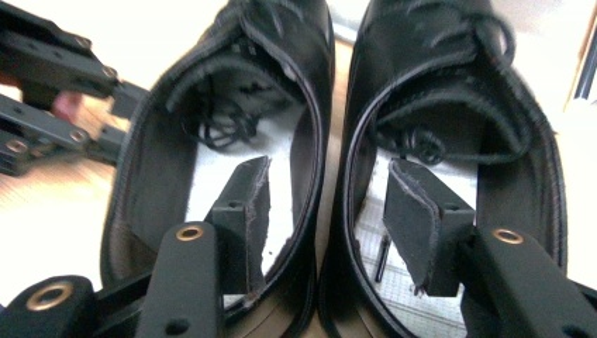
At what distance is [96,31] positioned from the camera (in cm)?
27.4

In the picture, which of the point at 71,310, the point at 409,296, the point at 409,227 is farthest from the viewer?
the point at 409,296

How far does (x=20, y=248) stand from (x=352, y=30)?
0.928 feet

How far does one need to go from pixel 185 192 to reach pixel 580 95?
289mm

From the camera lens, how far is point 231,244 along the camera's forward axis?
74 mm

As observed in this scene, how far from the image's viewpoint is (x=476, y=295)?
0.07 m

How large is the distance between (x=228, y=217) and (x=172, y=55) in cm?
23.2

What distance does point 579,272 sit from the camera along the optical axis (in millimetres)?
174

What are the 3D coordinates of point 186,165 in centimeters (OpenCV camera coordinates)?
(-7.2, -0.2, 19.6)

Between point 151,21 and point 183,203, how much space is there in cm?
18.8

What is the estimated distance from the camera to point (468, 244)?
72mm

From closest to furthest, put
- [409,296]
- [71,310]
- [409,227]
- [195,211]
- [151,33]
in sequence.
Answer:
[71,310]
[409,227]
[409,296]
[195,211]
[151,33]

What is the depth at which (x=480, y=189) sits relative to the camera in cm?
19.4

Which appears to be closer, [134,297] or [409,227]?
[134,297]

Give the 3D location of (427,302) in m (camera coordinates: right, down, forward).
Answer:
(0.072, 0.074, 0.168)

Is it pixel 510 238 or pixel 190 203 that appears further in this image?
pixel 190 203

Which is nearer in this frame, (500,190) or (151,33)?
(500,190)

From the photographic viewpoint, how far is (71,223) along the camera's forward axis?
19.4 centimetres

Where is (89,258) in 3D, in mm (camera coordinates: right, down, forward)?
(-127, 55, 185)

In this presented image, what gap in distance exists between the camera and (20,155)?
0.14 m

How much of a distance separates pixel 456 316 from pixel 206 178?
16.9cm

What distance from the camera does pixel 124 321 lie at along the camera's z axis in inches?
2.32

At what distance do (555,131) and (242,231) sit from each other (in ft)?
0.80
